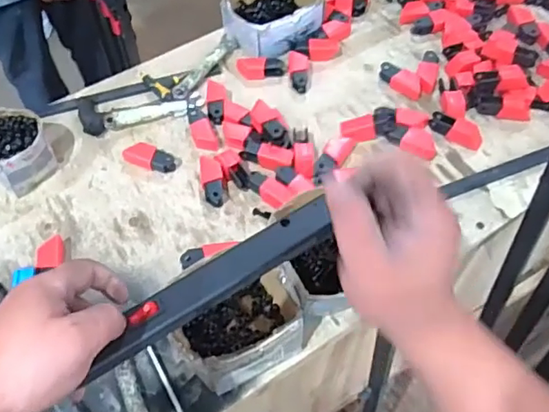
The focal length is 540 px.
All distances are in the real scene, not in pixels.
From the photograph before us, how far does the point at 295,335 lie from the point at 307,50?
58.8 centimetres

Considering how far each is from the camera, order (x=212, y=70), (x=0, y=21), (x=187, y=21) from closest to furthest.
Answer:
(x=212, y=70)
(x=0, y=21)
(x=187, y=21)

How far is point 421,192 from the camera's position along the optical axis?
0.355 m

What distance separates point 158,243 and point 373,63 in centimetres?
55.5

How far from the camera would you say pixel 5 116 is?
862 millimetres

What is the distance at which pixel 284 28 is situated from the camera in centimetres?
100.0

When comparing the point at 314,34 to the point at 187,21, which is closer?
the point at 314,34

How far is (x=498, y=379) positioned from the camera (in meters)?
0.346

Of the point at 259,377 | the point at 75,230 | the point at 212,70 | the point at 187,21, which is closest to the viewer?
the point at 259,377

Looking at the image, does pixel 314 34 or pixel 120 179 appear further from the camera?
pixel 314 34

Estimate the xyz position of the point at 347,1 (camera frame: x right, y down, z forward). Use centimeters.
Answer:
(15.2, -42.7, 112.0)

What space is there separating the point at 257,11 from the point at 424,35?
34.2 cm

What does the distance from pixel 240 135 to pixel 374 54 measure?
1.124 ft

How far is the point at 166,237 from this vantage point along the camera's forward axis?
815 millimetres

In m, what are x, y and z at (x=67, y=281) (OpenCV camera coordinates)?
(-0.151, 0.055, 0.387)

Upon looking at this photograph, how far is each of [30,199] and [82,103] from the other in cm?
20.4

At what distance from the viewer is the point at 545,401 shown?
361mm

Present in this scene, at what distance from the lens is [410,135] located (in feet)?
3.013

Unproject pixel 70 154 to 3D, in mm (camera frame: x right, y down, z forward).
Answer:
(-352, -89, 902)

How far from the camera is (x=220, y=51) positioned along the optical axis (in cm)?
102.0

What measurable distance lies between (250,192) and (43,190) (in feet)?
1.127

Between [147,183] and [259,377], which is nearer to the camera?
[259,377]

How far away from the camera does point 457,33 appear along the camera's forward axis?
3.553 ft
